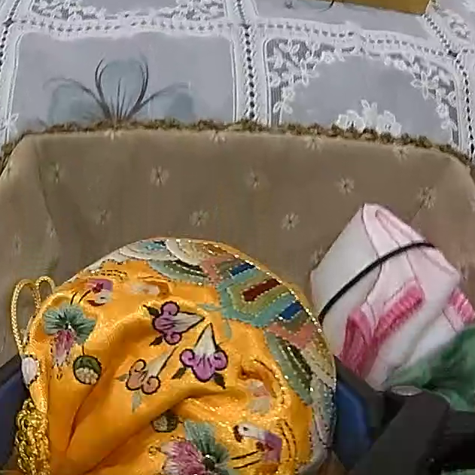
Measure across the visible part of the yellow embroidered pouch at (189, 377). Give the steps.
Real size ~ 6.5 cm
Edge pixels: (23, 377), (334, 377)
Size in pixels = 334 - 23 = 311 px
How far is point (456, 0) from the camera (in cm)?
33.1
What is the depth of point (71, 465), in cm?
10.0
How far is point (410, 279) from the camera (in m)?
0.232
